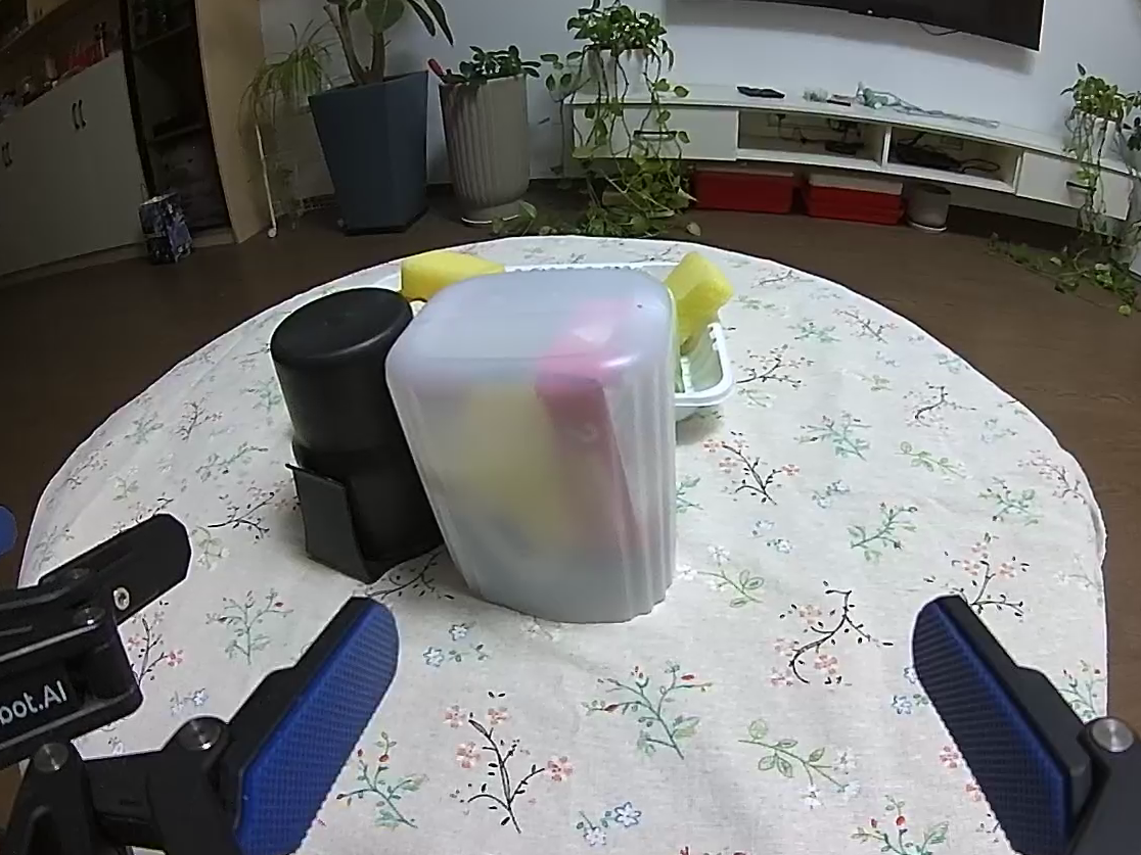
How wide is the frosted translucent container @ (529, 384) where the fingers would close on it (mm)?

About 100 mm across.

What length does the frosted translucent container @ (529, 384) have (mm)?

About 146 mm.

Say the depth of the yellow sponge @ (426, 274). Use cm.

The camera is 41 cm from the yellow sponge @ (426, 274).

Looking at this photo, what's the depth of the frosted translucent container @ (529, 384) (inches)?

The camera is 8 in from the frosted translucent container @ (529, 384).

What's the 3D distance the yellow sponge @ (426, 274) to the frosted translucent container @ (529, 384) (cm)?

They're about 26 cm apart.

